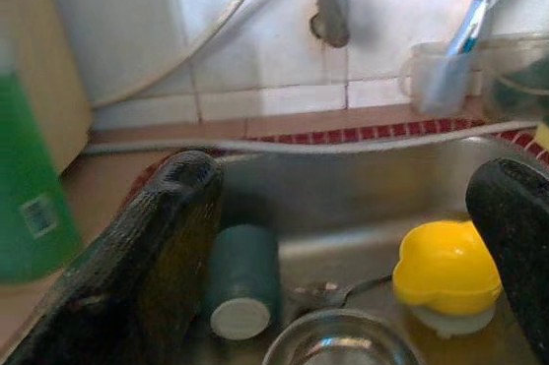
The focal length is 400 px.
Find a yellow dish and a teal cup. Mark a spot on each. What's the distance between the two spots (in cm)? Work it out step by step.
Yellow dish: pixel (446, 272), depth ≈ 40.9 cm
Teal cup: pixel (240, 281), depth ≈ 38.0 cm
Offset across the image ≈ 20.6 cm
Depth offset = 40.9 - 38.0 = 2.9 cm
Straight-line distance = sqrt(offset across the image^2 + depth offset^2) = sqrt(20.6^2 + 2.9^2) = 20.8 cm
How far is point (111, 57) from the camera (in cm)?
44.8
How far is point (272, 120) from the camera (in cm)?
49.7
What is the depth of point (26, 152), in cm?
24.0
